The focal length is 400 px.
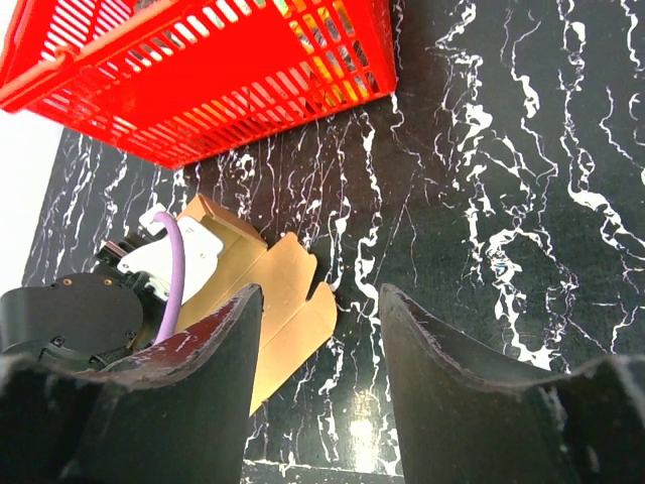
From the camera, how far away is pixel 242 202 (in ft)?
1.787

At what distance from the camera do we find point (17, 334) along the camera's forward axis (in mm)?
202

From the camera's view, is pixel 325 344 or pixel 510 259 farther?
pixel 325 344

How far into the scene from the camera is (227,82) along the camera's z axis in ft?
1.433

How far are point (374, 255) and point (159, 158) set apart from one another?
14.46 inches

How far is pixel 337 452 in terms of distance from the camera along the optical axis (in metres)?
0.383

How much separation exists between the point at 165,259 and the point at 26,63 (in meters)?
0.367

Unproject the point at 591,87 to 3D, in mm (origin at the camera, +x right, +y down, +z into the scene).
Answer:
(256, -154, 378)

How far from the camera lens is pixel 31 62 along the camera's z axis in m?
0.476

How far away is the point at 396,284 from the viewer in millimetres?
408

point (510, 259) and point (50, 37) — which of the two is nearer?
point (510, 259)

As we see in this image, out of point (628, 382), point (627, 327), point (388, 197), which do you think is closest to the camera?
point (628, 382)

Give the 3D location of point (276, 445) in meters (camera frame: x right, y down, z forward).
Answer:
(-0.053, 0.210, 0.414)

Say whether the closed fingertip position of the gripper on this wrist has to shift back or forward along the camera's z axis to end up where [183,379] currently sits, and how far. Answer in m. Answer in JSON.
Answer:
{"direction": "back", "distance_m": 0.082}

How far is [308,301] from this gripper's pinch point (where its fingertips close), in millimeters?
300

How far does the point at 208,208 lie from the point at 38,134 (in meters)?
0.674

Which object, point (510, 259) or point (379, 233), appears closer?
point (510, 259)

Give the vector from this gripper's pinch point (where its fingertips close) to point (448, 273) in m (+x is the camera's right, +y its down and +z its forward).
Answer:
(0.122, 0.007, 0.237)

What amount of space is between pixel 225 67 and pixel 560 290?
15.36 inches

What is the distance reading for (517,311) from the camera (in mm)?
349

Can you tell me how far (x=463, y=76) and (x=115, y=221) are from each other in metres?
0.582

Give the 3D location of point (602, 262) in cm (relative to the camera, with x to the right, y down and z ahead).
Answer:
(23.3, 1.4, 33.0)

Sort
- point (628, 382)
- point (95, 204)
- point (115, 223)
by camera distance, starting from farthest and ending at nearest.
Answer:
point (95, 204) > point (115, 223) > point (628, 382)

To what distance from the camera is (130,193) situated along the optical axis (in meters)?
0.674

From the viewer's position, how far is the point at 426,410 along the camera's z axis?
0.085 meters

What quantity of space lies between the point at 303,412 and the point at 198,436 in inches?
14.31

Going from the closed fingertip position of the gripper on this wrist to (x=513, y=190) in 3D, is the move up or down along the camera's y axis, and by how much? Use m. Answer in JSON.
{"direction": "up", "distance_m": 0.074}
